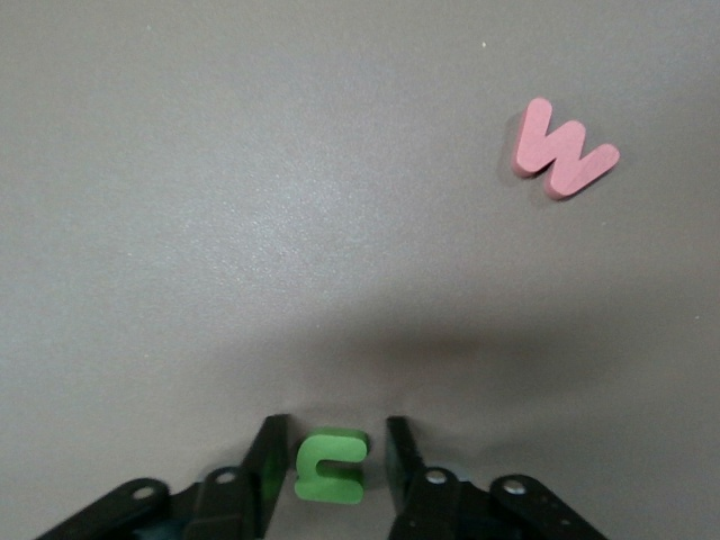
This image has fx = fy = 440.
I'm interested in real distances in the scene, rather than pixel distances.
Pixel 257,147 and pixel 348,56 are 46 mm apart.
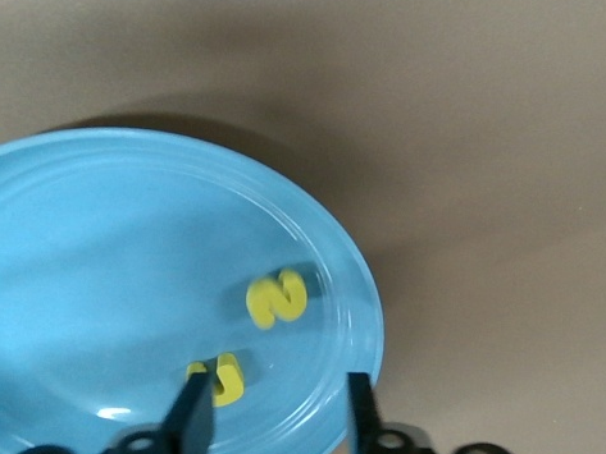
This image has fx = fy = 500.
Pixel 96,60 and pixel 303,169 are 82 mm apart.
